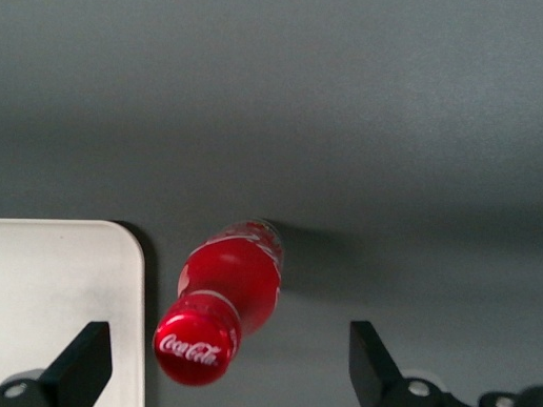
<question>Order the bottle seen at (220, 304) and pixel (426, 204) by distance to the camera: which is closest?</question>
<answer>The bottle seen at (220, 304)</answer>
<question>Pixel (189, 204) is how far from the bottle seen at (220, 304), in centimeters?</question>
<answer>18.2 cm</answer>
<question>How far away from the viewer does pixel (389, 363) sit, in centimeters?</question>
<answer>11.2 cm</answer>
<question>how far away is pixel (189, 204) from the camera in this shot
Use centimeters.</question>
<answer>31.3 cm</answer>
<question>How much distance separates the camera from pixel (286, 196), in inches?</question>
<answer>12.2 in</answer>
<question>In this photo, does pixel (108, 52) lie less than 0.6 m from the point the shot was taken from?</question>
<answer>Yes</answer>
